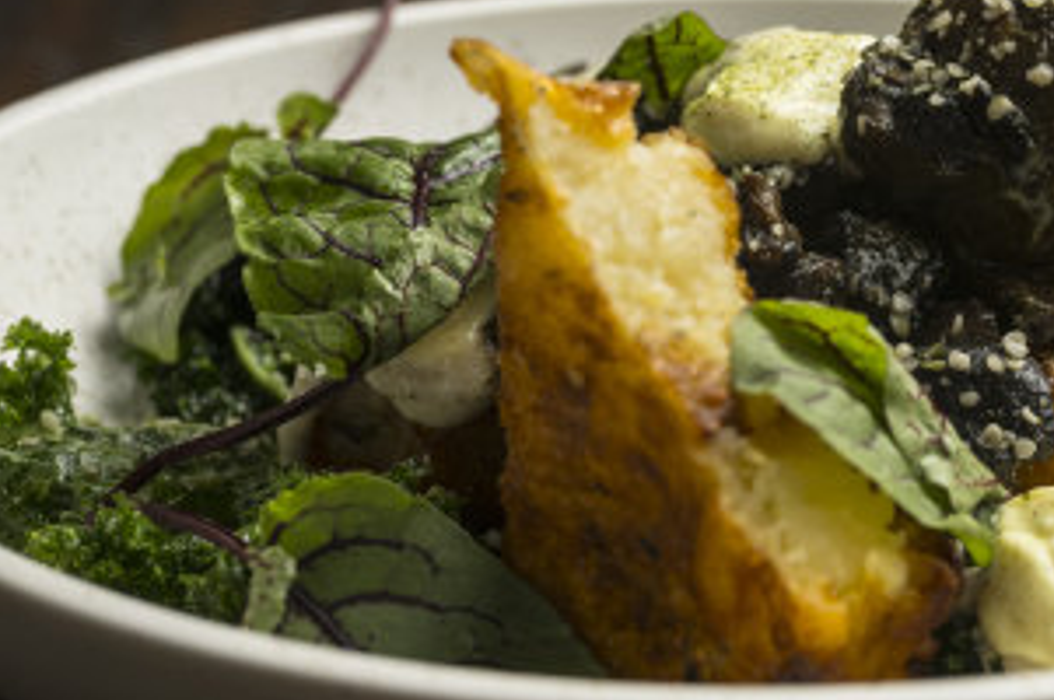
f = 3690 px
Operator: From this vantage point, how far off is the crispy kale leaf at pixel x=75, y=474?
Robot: 495 mm
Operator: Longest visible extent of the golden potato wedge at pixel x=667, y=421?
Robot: 81 mm
